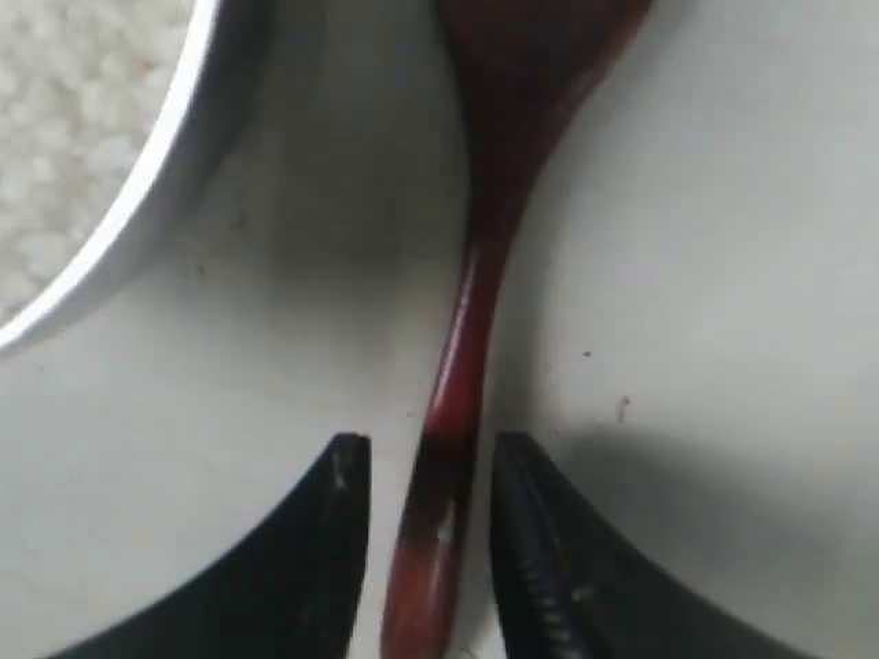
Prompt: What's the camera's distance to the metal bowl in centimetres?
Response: 7.0 cm.

